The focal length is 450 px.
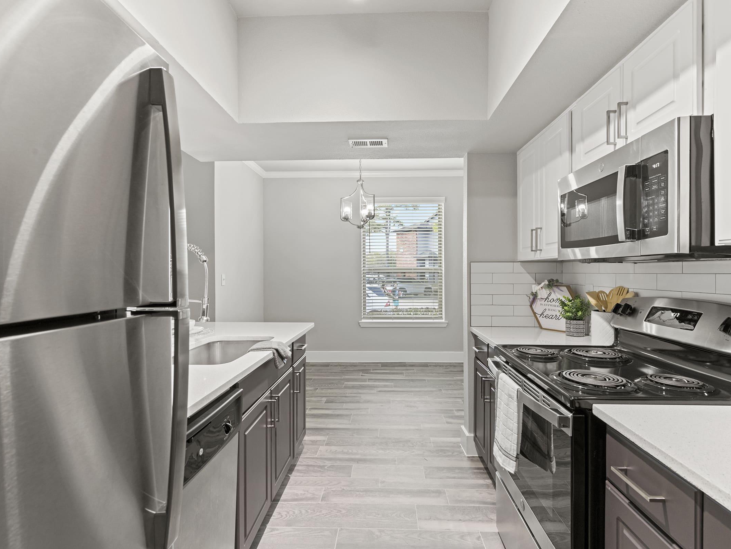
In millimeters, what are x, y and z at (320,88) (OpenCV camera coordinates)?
(-249, -1025, 2465)

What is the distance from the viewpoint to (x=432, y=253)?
20.1ft

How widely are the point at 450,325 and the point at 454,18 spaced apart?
426 cm

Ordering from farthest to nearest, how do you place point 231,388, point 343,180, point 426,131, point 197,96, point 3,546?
point 343,180 → point 426,131 → point 197,96 → point 231,388 → point 3,546

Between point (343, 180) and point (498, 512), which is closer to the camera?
point (498, 512)

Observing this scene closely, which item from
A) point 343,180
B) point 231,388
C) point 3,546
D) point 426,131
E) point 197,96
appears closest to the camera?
point 3,546

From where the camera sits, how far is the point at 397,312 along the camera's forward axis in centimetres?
616

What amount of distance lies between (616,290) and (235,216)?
372 cm

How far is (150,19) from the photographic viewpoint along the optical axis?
159 cm

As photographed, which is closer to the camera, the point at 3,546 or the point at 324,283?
the point at 3,546

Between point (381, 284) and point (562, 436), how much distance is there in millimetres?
4739

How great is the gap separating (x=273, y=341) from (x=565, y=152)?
1781 mm

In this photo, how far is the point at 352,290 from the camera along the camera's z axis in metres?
6.11

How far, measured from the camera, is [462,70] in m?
2.47

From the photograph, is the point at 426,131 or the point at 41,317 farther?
the point at 426,131

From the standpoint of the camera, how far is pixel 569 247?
2.14 meters

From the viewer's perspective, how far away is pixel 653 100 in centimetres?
151

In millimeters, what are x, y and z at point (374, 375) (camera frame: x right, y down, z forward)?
(112, 1218, 5366)

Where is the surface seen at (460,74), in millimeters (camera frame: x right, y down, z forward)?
(530, -1107, 2476)

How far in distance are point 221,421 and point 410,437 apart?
2283 mm

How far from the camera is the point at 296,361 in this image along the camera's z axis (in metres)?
2.93

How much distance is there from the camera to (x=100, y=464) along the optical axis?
2.03 ft

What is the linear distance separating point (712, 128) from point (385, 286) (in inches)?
197
